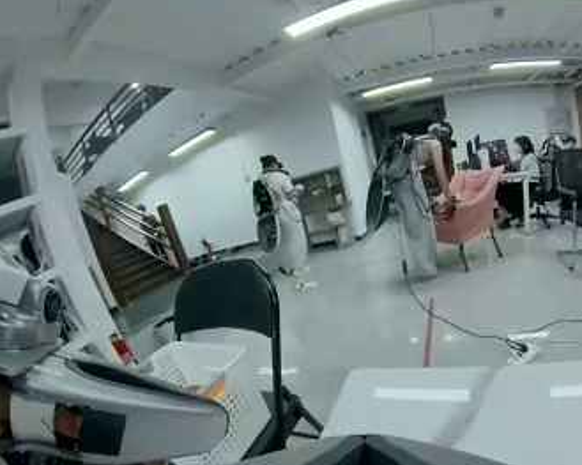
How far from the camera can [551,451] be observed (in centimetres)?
19.5

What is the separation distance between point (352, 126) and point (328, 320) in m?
4.220

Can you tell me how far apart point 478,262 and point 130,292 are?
460.9 cm

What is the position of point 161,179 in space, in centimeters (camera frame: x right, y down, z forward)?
(-289.7, -125.0, 621.3)

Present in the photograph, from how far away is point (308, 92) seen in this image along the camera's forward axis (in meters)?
4.404

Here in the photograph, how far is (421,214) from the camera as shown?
1.988 metres

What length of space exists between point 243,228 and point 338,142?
242.7 cm

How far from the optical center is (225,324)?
2.356 feet

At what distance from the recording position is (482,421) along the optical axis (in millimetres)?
321

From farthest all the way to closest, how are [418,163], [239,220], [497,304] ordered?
[239,220] > [418,163] > [497,304]

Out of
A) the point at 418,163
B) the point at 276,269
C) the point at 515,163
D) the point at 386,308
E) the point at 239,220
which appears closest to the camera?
the point at 386,308

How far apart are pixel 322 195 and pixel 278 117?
1.572m

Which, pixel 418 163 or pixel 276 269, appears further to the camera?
pixel 276 269

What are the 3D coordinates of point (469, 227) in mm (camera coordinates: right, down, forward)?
(1483, -113, 1966)

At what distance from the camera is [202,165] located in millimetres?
5655

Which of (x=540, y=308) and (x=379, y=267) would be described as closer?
(x=540, y=308)

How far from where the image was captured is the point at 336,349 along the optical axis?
1.477 m

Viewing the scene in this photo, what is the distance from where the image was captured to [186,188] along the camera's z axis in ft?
19.503

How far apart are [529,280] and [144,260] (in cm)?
559.1

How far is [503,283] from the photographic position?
5.012ft

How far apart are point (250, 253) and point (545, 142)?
187.29 inches

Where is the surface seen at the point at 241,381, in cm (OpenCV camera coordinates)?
(-12.0, 30.9, 52.9)

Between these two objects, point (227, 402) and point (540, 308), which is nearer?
point (227, 402)
